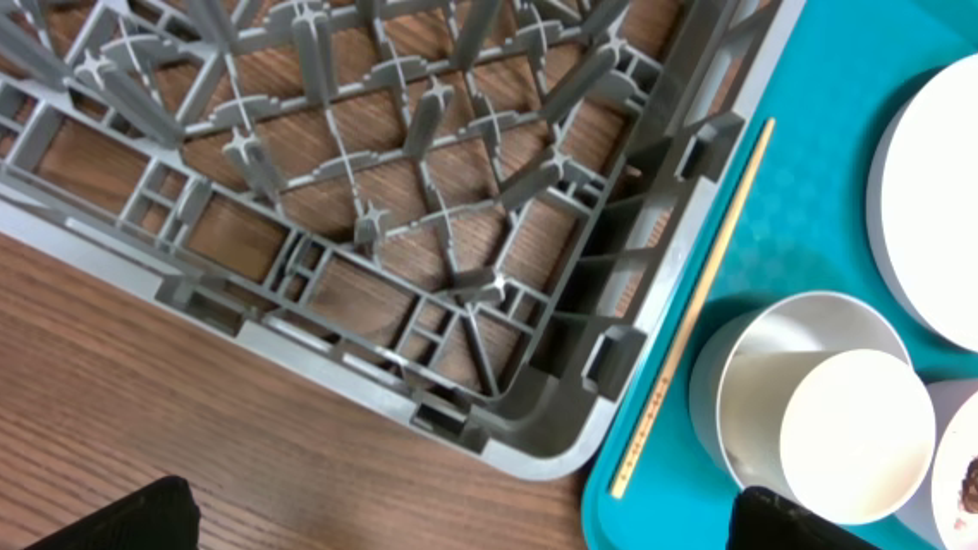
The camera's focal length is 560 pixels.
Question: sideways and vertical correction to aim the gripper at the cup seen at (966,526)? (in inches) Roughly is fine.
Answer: 12 inches to the right, then 8 inches down

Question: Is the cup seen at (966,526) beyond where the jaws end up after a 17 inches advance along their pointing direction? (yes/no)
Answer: no

